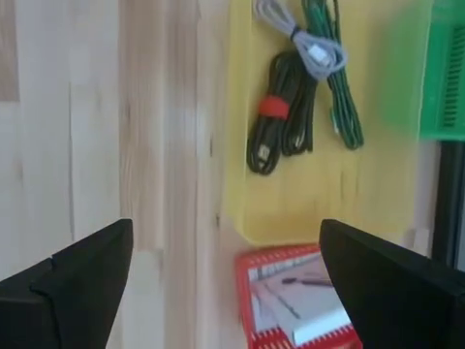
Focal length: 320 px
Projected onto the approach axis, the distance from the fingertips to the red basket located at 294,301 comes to 0.136 m.
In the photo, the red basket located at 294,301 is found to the right of the gripper.
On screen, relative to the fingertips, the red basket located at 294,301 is lower.
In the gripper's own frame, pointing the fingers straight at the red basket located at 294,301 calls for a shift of 0.078 m right and 0.154 m down.
